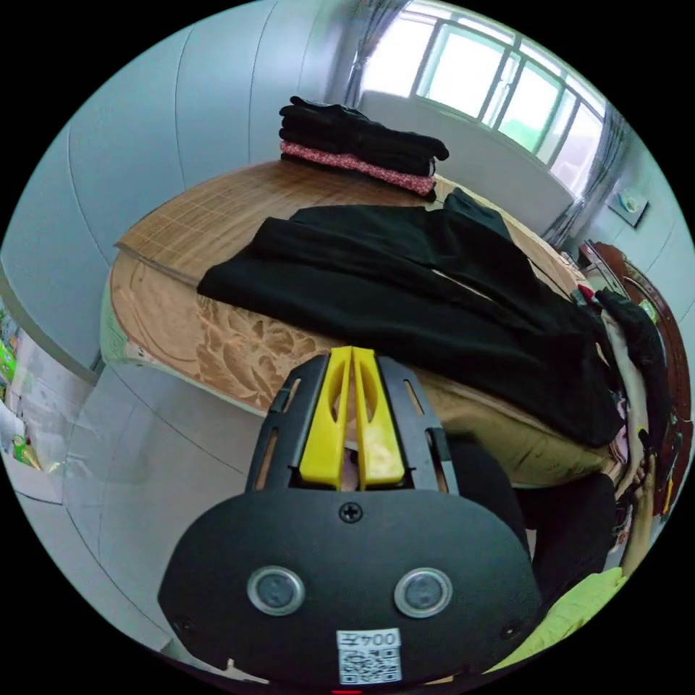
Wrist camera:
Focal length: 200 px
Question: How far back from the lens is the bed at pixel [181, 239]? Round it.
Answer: ~25 cm

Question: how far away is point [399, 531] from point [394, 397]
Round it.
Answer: ~5 cm

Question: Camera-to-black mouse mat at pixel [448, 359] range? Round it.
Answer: black mouse mat not visible

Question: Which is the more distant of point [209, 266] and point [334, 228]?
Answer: point [334, 228]

